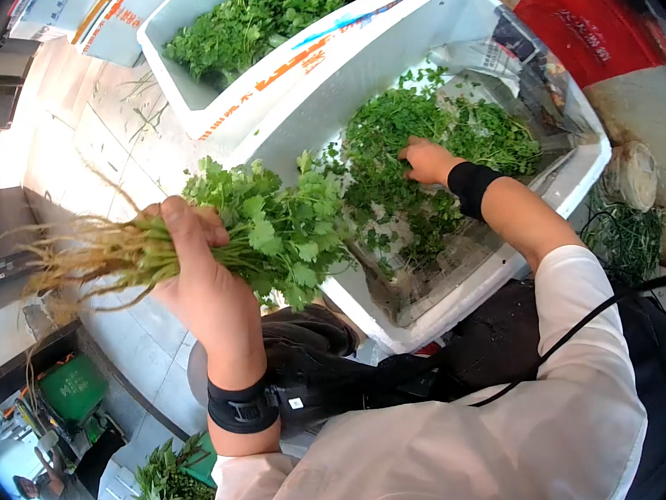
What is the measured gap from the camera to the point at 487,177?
0.325m

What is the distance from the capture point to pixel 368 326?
0.412 meters

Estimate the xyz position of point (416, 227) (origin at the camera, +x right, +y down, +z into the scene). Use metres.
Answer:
(0.201, -0.055, 0.617)

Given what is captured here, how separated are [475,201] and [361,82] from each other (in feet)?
0.975

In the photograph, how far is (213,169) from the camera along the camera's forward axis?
20.1 cm

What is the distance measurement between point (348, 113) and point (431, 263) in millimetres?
388

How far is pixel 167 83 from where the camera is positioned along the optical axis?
359 mm

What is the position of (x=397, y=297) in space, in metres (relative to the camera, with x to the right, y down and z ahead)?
(0.139, 0.102, 0.557)

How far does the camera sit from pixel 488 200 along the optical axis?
11.87 inches

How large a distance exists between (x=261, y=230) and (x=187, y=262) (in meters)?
0.071

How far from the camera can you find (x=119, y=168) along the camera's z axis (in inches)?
27.87

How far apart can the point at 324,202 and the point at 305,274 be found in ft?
0.243

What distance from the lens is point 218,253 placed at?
19.2 cm

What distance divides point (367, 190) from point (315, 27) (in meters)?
0.385

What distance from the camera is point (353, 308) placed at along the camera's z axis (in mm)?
405

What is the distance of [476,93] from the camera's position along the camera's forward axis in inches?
20.26

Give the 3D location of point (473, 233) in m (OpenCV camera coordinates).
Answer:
(0.300, -0.034, 0.514)
